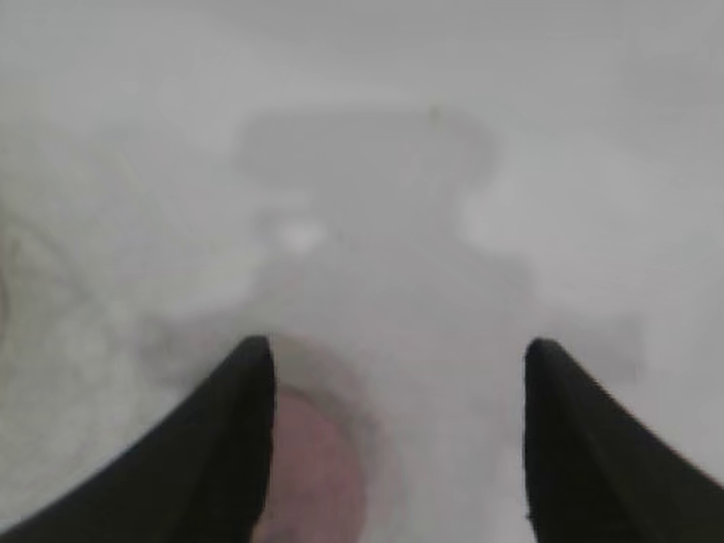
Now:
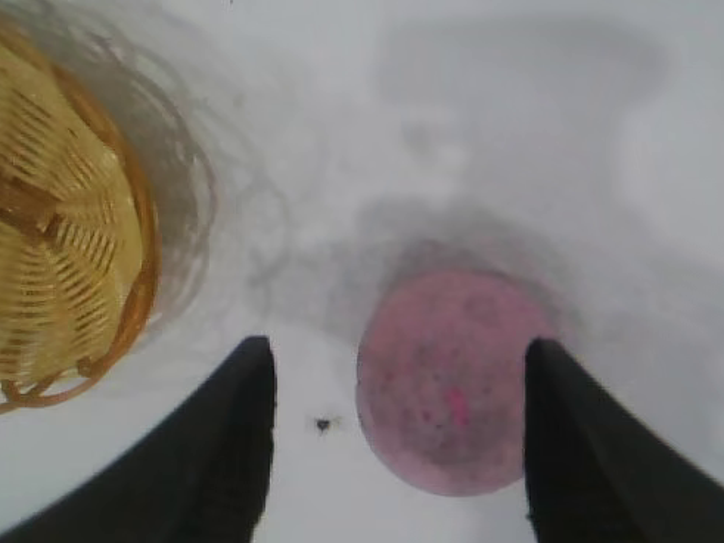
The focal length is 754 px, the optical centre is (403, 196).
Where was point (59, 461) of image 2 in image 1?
out of view
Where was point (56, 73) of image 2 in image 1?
out of view
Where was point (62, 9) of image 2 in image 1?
out of view
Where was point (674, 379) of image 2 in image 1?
[463, 451]
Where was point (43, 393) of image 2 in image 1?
out of view
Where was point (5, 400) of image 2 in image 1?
out of view
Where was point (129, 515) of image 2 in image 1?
on the gripper
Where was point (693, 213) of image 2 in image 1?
[460, 293]
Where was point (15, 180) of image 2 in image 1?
out of view
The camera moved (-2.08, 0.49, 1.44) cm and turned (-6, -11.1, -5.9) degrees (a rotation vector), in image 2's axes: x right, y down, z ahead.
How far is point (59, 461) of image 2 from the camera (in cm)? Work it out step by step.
Match in image 1: out of view, so can't triangulate
Estimated depth ≈ 25.5 cm
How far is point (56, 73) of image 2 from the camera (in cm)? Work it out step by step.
Match in image 1: out of view, so can't triangulate
Estimated depth ≈ 24.2 cm
